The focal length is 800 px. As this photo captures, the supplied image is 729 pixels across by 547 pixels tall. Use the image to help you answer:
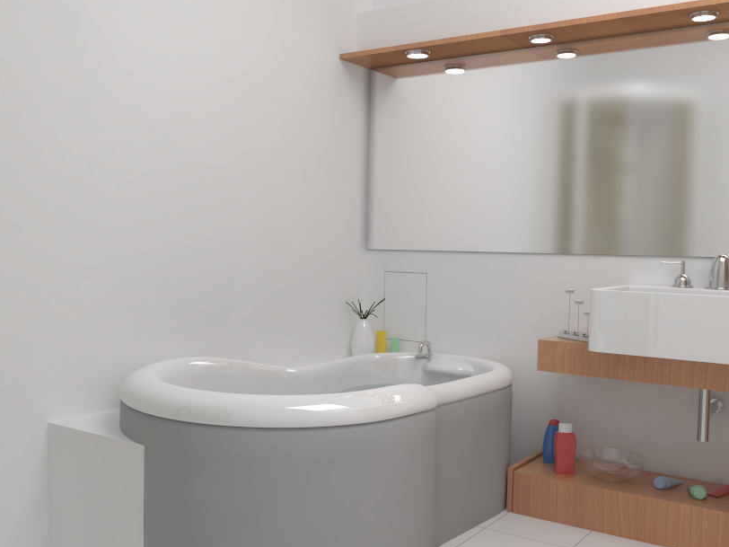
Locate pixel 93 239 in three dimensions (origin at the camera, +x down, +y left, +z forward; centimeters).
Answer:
(-11, 90, 260)

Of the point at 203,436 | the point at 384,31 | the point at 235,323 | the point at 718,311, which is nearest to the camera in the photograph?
the point at 203,436

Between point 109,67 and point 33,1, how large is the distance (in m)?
0.32

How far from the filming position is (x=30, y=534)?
243 centimetres

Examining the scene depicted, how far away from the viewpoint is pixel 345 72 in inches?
149

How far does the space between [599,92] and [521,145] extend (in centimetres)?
39

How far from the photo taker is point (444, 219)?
374 cm

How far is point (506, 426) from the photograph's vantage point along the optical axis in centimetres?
322

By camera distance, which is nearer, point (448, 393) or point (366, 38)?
point (448, 393)

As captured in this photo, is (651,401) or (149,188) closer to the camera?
(149,188)

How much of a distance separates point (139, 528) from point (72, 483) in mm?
319

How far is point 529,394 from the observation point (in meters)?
3.54

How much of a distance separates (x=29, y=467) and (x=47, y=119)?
1.08 metres

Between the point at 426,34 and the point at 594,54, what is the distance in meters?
0.74

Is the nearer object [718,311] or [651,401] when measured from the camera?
[718,311]

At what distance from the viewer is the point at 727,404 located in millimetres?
3111

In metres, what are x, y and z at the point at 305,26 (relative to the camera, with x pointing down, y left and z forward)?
(-1.08, 0.26, 3.51)

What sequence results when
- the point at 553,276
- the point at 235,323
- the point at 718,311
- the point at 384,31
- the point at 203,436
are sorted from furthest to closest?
the point at 384,31
the point at 553,276
the point at 235,323
the point at 718,311
the point at 203,436

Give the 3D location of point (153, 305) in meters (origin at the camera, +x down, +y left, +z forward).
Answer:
(0.12, 0.76, 2.82)

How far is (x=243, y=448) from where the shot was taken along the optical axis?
6.86 feet

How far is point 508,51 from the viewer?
140 inches

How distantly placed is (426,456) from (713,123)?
68.7 inches

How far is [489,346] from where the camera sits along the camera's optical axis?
3.64m
